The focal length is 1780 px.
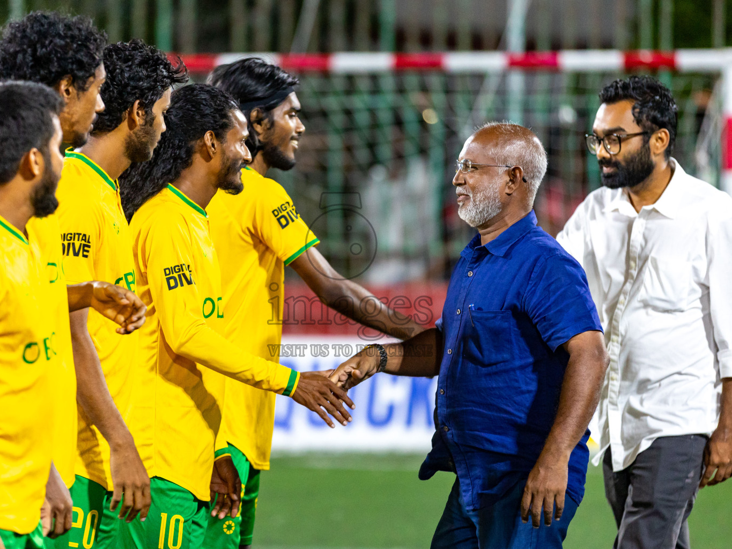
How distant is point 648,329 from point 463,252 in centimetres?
111

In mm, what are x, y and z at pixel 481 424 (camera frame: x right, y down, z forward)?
(408, 530, 6262)

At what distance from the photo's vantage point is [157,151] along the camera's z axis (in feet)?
22.3

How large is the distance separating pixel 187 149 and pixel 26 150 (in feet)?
7.22

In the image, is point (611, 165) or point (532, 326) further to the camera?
point (611, 165)

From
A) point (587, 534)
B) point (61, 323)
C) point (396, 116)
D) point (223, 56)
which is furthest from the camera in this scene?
point (396, 116)

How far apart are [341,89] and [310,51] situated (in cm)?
603

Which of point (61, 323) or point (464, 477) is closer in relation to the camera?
point (61, 323)

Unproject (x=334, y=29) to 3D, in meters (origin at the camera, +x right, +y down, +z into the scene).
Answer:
(-0.47, -3.67, 26.61)

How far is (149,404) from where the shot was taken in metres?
6.27

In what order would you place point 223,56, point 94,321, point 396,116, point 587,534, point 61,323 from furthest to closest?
point 396,116
point 223,56
point 587,534
point 94,321
point 61,323

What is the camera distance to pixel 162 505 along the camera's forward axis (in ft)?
20.7

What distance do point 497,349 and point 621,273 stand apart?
1.67 m

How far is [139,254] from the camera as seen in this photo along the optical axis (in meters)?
6.31

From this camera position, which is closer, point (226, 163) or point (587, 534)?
point (226, 163)

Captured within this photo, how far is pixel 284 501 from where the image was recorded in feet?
42.1

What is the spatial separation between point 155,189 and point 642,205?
7.62ft

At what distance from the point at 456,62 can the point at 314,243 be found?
8319 millimetres

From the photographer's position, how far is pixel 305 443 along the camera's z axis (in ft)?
51.0

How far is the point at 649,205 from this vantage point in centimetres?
769

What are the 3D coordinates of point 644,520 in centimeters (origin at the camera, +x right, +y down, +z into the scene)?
(112, 99, 714)

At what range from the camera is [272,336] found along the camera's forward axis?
295 inches

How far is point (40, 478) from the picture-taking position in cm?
466
